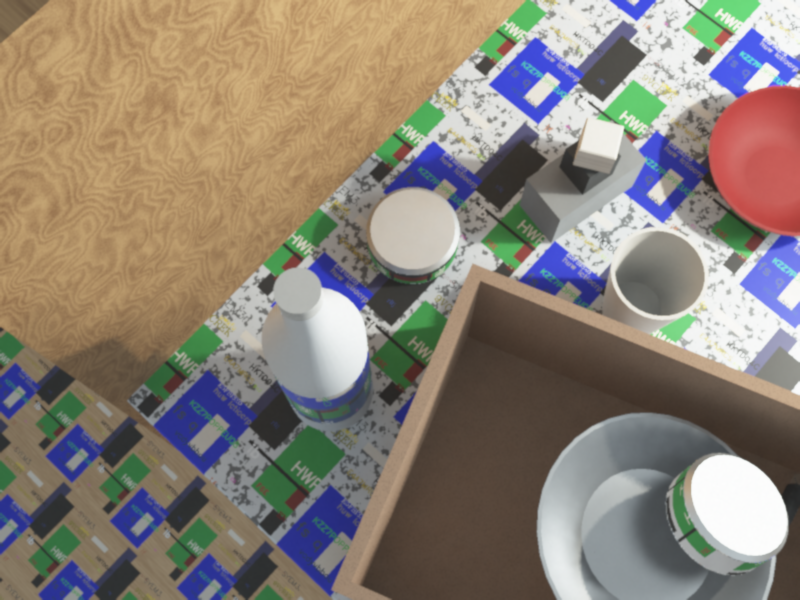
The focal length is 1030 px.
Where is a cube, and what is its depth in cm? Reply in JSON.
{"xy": [598, 145], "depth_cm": 85.3}
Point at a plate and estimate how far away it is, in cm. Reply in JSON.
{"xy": [627, 516], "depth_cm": 79.9}
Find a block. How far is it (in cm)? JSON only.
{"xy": [566, 201], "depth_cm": 91.4}
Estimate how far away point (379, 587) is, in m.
0.877
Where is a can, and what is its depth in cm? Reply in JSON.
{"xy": [412, 235], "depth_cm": 93.4}
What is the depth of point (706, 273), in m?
0.847
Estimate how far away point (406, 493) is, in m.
0.900
